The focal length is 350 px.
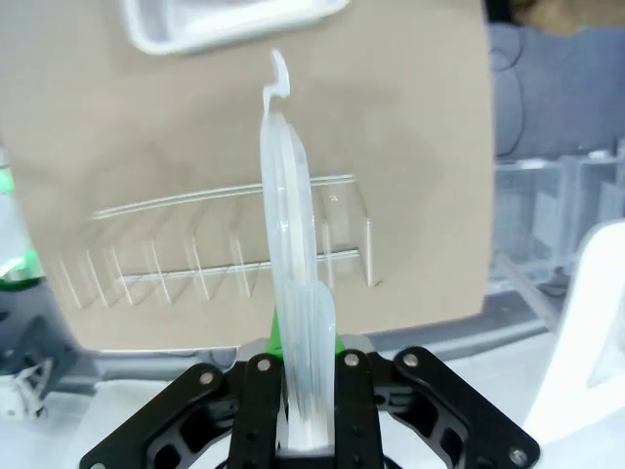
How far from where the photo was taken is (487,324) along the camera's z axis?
63.23 inches

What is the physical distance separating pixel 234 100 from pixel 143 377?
5.816ft

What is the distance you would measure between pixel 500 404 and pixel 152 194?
61.44 inches

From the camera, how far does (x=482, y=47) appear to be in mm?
302

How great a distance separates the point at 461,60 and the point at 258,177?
24.6cm

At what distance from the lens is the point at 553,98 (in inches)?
44.68

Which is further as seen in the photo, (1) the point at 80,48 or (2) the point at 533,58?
(2) the point at 533,58

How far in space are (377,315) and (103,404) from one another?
1729mm

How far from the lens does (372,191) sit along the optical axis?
1.206 ft

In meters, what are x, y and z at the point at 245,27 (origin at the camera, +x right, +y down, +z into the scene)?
(-0.063, -0.199, 0.289)

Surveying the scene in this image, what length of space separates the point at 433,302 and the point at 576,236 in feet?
4.433

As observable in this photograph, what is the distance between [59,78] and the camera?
0.977 feet

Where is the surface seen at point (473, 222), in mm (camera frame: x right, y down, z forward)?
(187, -20, 385)

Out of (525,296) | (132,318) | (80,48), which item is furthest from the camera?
(525,296)

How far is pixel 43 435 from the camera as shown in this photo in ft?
4.289

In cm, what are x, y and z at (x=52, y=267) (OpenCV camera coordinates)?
(-36.0, 3.8, 39.6)

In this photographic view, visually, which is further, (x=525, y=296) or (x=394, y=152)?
(x=525, y=296)

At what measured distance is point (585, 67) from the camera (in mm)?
1072

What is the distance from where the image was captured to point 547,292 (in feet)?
5.159

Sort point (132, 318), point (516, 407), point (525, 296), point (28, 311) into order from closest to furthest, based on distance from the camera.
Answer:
point (132, 318) < point (525, 296) < point (516, 407) < point (28, 311)

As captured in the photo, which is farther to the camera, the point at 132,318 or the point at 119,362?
the point at 119,362

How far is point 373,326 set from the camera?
0.442 metres

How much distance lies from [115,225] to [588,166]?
1738mm
